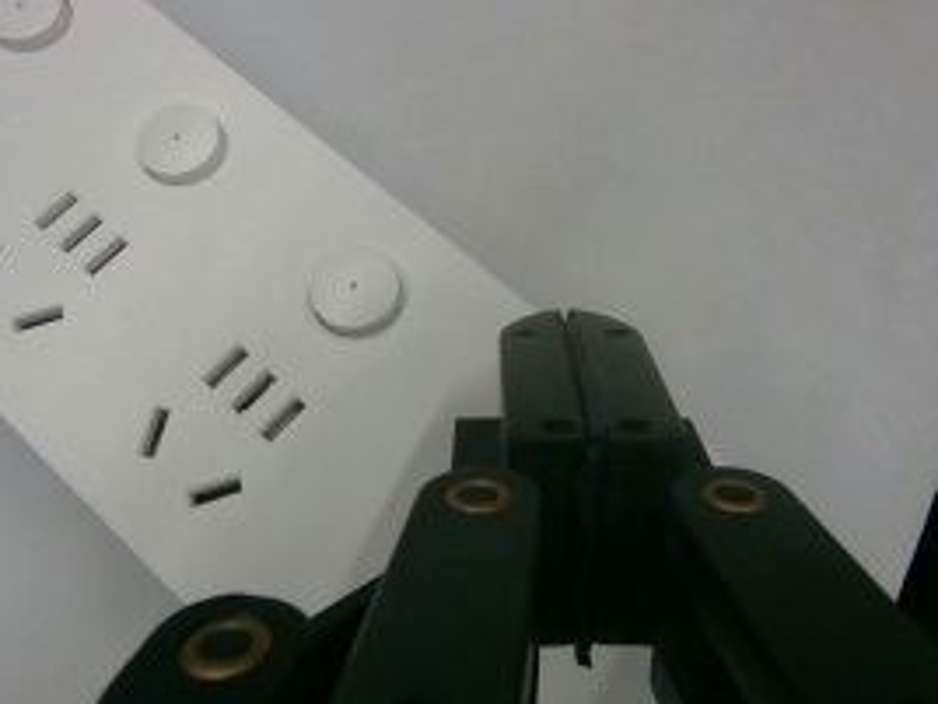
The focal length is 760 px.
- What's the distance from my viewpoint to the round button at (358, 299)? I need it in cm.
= 12.1
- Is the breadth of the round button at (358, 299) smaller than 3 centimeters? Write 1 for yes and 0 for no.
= 1
